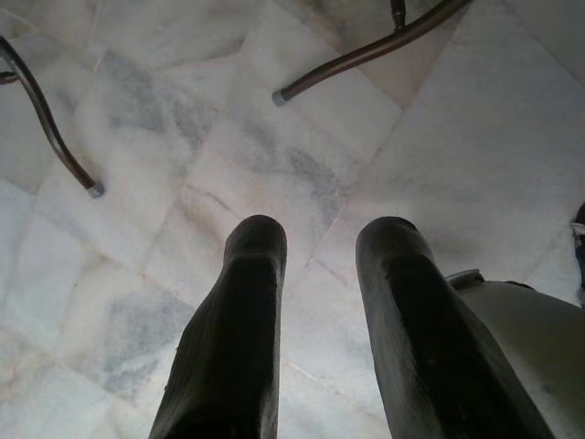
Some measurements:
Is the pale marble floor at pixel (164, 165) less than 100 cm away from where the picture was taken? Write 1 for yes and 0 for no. 1
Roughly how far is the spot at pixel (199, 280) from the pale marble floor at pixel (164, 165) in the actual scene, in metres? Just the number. 0.226
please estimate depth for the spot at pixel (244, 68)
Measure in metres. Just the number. 0.668
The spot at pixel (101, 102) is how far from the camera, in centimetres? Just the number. 72.2
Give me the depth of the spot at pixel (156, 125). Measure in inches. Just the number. 27.7
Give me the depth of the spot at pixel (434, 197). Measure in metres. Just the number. 0.627
